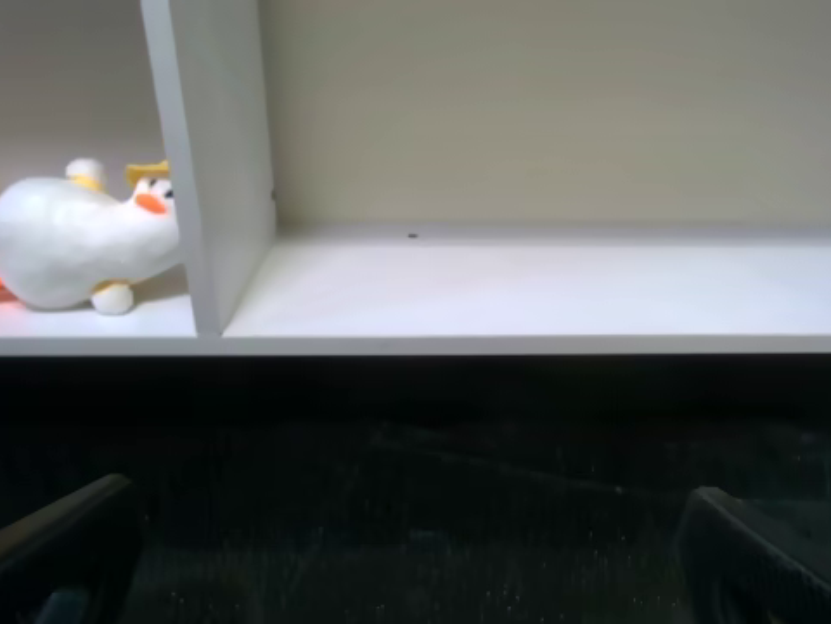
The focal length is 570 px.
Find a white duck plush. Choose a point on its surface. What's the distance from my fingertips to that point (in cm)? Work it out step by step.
Where the fingertips would meet: at (412, 491), depth ≈ 9.9 cm
White duck plush: at (80, 243), depth ≈ 31.4 cm
Forward = object depth − fingertip depth = 31.4 − 9.9 = 21.5 cm
Right of the fingertips ≈ -18.4 cm
Down from the fingertips ≈ -7.2 cm
Total distance = √(forward² + right² + down²) = √(21.5² + (-18.4)² + (-7.2)²) = 29.2 cm
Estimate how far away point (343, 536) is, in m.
0.303
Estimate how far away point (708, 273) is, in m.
0.398
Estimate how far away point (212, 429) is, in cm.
38.4
